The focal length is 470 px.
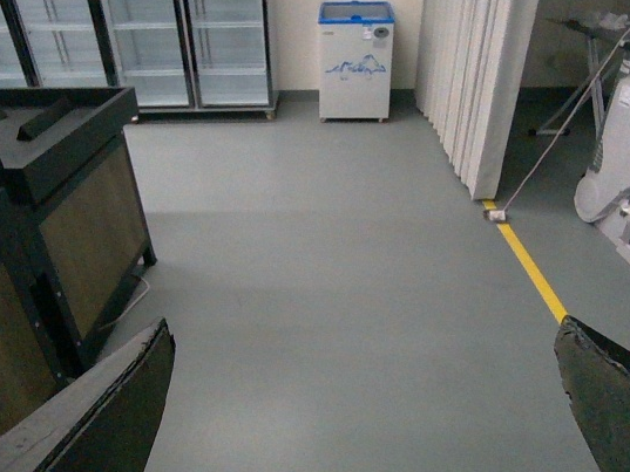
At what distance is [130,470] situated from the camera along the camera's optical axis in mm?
87

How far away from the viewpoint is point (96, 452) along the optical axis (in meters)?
0.076

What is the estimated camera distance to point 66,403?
0.070 meters

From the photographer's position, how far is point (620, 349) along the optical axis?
0.281 feet

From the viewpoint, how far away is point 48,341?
1122mm

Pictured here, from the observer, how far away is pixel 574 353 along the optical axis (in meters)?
0.094

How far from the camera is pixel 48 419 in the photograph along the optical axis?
67 millimetres

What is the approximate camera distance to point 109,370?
0.079 metres

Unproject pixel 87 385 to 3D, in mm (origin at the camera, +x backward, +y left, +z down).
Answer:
(-75, 36, 24)

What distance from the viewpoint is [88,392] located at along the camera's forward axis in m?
0.074
